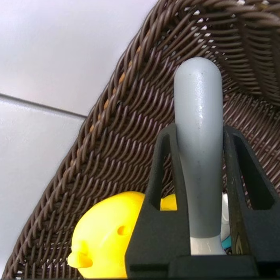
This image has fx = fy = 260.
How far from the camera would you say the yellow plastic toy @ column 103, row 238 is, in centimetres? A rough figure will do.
13 cm or so.
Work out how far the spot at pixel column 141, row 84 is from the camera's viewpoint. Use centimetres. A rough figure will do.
Around 18 cm.
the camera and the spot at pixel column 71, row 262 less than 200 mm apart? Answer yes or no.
Yes
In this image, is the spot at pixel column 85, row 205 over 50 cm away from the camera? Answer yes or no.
No
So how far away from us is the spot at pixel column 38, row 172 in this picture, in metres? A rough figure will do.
Maybe 0.20 m.
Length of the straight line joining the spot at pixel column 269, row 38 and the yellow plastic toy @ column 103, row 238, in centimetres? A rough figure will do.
They're about 13 cm apart.
